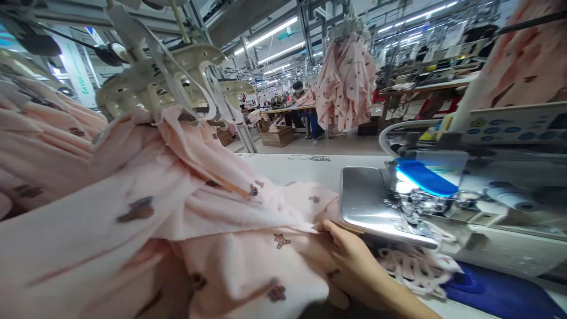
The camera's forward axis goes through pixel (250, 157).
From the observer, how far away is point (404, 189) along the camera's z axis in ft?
0.696

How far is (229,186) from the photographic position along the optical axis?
27.0 cm

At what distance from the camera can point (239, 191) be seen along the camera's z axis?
0.894 ft

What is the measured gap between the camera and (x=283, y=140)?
7.814 ft

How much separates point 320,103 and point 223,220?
1863mm

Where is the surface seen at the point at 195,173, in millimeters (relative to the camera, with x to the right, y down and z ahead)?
(-106, 41, 268)

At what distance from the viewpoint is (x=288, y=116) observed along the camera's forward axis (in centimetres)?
270.6

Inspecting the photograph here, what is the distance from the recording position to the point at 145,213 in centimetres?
15.8

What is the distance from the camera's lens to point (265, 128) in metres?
2.906

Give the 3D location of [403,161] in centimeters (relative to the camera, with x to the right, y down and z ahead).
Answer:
(22.0, 0.8, 19.7)

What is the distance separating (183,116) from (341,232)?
389 millimetres

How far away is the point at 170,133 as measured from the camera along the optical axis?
22.2 centimetres

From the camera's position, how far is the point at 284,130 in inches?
95.28

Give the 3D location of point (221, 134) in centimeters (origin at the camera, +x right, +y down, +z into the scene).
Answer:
(-52.9, -57.1, 259.0)
